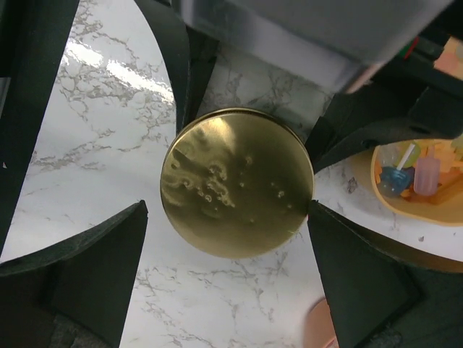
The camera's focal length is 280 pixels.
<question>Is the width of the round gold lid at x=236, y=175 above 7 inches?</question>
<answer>no</answer>
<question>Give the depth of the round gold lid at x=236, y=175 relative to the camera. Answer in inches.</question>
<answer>5.8 inches</answer>
